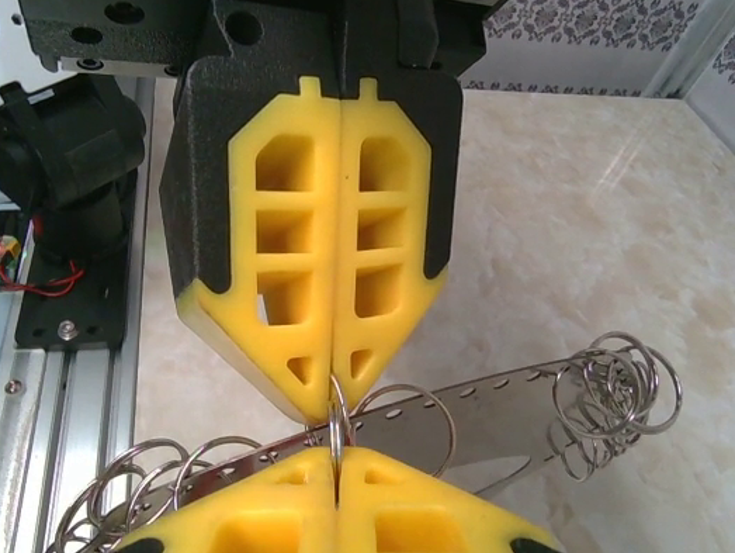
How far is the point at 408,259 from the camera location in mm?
108

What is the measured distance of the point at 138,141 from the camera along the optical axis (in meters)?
0.353

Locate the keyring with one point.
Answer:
(603, 401)

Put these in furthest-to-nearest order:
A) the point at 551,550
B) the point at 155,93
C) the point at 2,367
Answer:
1. the point at 155,93
2. the point at 2,367
3. the point at 551,550

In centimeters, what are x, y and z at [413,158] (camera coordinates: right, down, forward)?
(0.9, -2.2, 10.4)

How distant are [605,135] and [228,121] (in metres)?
0.694

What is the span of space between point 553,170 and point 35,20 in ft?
1.947

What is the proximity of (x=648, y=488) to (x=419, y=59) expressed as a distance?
401mm

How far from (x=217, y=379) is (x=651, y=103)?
0.695m

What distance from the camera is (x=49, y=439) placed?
335 mm

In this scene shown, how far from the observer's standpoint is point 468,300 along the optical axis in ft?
1.563

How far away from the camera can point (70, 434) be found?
1.111 ft

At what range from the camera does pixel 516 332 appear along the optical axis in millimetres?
465

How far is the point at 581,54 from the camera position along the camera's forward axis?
77.8 cm

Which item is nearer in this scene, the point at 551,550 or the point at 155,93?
the point at 551,550

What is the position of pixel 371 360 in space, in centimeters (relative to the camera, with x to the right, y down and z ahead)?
(0.1, 1.7, 11.0)

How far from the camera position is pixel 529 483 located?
384mm

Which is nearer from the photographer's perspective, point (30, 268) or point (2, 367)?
point (2, 367)
